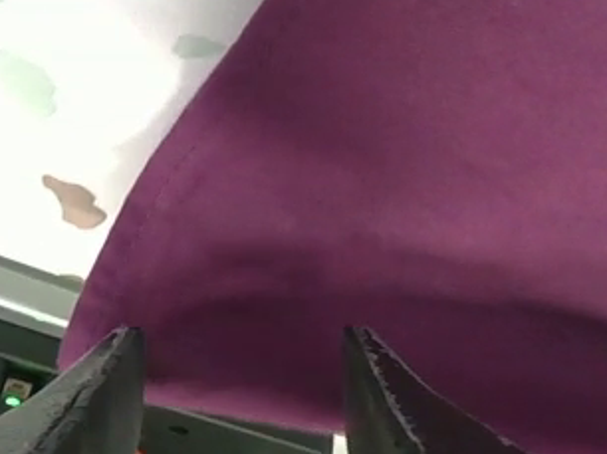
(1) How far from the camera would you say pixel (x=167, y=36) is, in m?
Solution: 0.127 m
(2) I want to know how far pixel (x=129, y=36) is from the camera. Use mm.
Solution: 128 mm
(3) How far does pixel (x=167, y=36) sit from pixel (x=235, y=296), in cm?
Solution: 6.4 cm
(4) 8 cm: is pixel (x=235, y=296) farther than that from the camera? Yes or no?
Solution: yes
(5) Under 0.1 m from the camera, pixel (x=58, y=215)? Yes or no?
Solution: no
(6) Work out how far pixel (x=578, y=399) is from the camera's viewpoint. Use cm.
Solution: 18.7 cm
